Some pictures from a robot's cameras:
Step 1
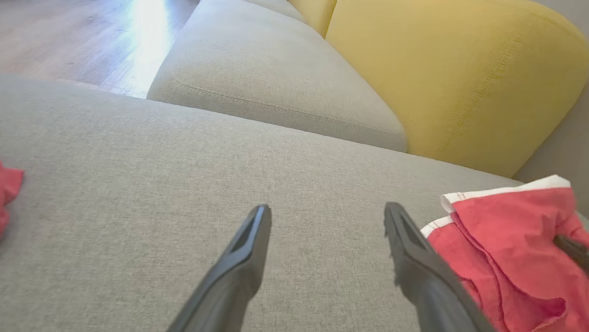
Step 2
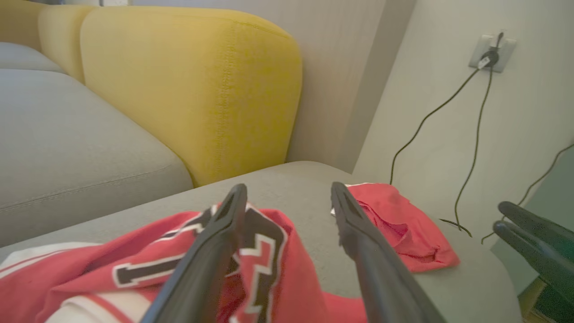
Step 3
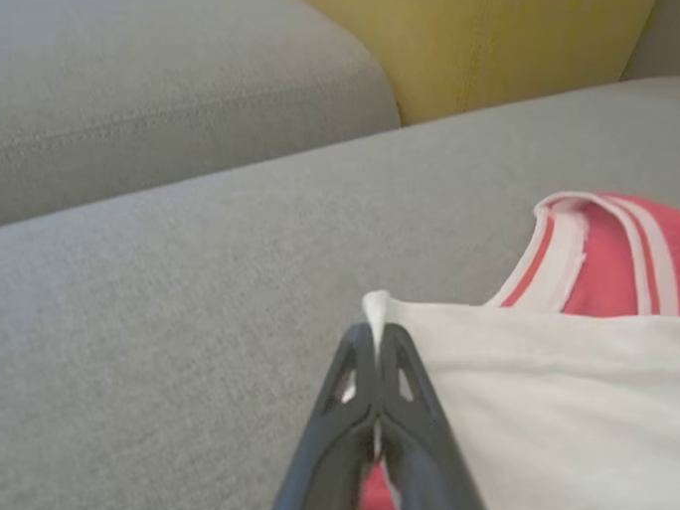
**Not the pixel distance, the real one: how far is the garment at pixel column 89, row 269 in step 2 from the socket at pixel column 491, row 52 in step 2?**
Around 33.8 inches

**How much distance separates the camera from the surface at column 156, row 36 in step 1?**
Around 69.5 inches

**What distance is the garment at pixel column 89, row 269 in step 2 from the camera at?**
Around 4.8 inches

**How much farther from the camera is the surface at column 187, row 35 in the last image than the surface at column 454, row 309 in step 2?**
7.1 inches

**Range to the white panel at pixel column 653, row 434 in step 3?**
Around 4.6 inches

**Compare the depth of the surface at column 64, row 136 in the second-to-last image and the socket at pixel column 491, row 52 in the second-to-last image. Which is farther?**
The socket at pixel column 491, row 52 in the second-to-last image

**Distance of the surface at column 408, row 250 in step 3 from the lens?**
Around 8.3 inches

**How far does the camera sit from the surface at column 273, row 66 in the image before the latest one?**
Around 20.8 inches

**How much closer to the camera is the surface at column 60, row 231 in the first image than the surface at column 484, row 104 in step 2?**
16.4 inches

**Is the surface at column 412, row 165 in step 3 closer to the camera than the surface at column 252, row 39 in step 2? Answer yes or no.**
Yes

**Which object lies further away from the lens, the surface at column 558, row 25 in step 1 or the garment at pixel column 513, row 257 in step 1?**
The surface at column 558, row 25 in step 1

